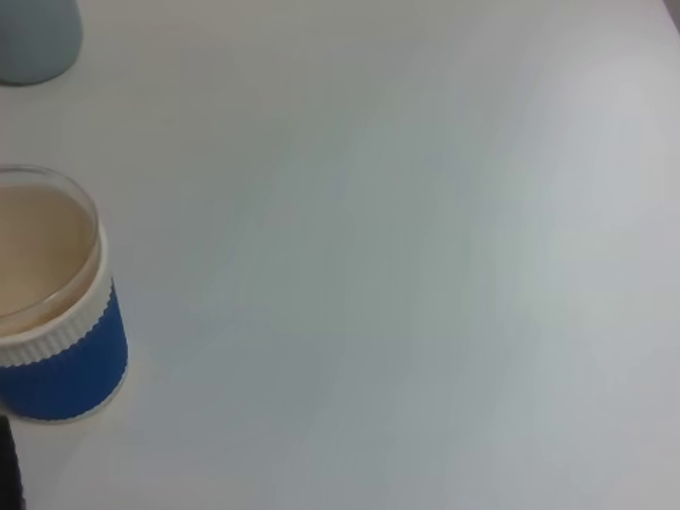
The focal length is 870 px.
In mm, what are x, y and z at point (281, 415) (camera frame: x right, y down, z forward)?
(-26, 70, 382)

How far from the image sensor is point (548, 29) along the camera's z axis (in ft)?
1.883

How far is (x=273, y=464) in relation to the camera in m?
0.367

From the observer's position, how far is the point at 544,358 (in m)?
0.408

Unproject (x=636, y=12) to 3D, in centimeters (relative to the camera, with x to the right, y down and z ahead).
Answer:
(19.9, -16.3, 59.1)

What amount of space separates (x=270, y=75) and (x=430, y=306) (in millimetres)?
189

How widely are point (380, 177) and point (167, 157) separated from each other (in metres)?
0.116

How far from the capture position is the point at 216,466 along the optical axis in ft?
1.200

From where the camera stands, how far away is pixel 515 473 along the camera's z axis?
36.9 cm

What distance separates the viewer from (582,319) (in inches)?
16.67

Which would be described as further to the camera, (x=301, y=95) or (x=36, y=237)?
(x=301, y=95)

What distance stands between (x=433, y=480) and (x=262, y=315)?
11.3 cm

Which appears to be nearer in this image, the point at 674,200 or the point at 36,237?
the point at 36,237

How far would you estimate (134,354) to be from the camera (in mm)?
399

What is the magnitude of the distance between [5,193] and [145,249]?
103 mm

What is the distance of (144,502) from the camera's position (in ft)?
1.162

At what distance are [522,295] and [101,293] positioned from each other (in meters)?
0.205

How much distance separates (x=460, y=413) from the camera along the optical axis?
1.270 ft

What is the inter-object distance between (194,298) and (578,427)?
7.36 inches

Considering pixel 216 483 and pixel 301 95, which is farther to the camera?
pixel 301 95

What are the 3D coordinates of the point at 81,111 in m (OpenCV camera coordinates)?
(-0.144, -0.080, 0.499)
